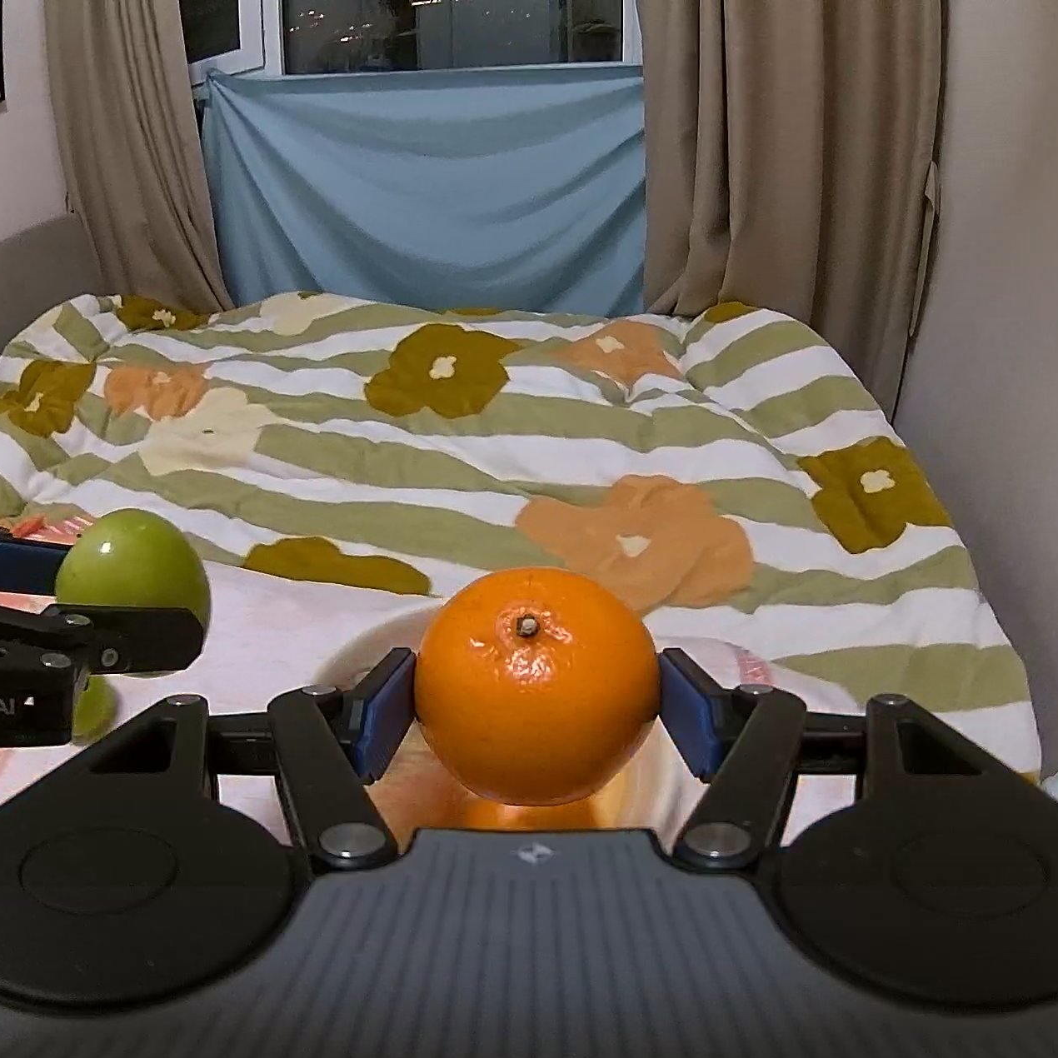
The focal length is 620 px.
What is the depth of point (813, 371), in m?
0.944
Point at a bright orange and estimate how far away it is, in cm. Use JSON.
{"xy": [536, 684], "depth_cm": 11.7}
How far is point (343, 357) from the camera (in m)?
1.076
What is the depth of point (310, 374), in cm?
104.6
